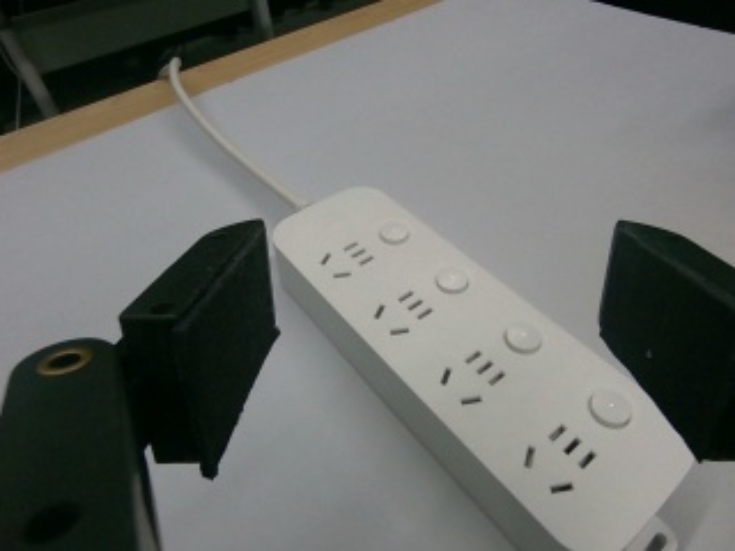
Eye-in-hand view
As seen in the photo, which lies farther from the camera: pixel column 478, row 129 or pixel column 370, row 242?
pixel column 478, row 129
As seen in the photo, which lies farther from the camera: pixel column 467, row 324 or pixel column 692, row 196?
pixel column 692, row 196
As seen in the photo, which lies farther from the camera: pixel column 726, row 191 or pixel column 554, row 92?
pixel column 554, row 92
